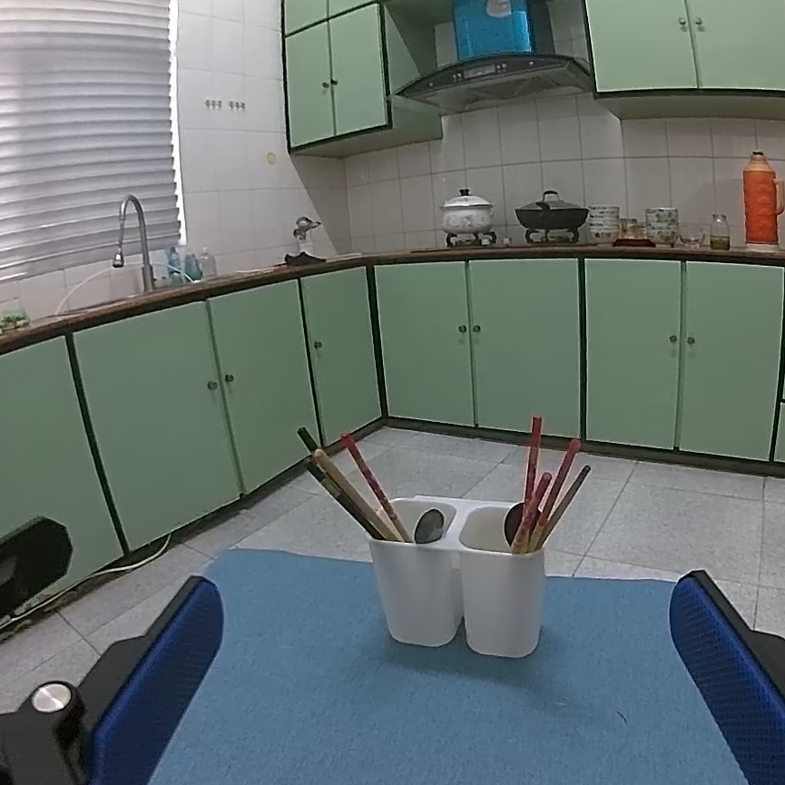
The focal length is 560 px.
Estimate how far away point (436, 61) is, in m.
2.397
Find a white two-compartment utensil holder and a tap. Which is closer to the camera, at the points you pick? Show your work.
White two-compartment utensil holder: pixel (468, 576), depth: about 43.8 cm
Tap: pixel (115, 260), depth: about 155.9 cm
Compare the depths: 43.8 < 155.9
Closer: white two-compartment utensil holder
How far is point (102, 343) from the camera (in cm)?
133.8
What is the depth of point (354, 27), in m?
2.078
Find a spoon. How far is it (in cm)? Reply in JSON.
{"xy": [433, 523], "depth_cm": 43.4}
